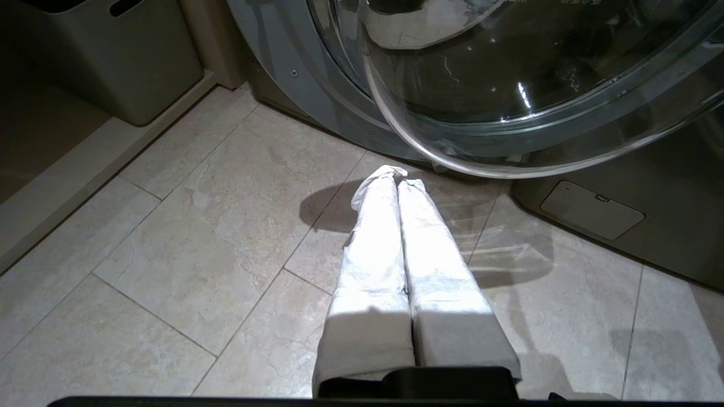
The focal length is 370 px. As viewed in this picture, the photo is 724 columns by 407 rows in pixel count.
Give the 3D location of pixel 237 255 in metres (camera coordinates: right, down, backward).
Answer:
(-0.263, 0.097, -0.785)

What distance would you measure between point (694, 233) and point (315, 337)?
2.389ft

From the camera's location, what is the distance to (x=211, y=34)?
871 millimetres

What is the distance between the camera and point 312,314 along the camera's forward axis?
725 millimetres

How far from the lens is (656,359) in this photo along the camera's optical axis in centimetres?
69.2

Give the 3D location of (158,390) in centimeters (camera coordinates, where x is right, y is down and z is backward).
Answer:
(-36.1, 32.2, -65.5)

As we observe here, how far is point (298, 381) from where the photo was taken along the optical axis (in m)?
0.663

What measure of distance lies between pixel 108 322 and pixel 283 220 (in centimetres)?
39.0

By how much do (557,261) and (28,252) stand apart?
1.140 m

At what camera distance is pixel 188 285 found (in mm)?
750

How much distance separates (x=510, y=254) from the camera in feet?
2.625

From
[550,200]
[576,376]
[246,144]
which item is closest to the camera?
[576,376]

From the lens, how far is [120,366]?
0.675 m

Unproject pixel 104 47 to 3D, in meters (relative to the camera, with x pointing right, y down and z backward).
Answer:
(-0.506, -0.323, -0.725)

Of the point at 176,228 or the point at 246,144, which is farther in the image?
the point at 246,144

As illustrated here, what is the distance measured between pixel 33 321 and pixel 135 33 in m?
0.612

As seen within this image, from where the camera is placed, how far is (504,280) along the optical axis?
30.35 inches

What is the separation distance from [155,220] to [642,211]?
3.284ft

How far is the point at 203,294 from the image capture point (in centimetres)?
74.2

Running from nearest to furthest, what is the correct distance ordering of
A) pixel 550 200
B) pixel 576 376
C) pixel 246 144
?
1. pixel 576 376
2. pixel 550 200
3. pixel 246 144

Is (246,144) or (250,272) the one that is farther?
(246,144)

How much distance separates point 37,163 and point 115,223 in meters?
0.251

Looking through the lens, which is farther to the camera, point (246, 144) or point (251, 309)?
point (246, 144)
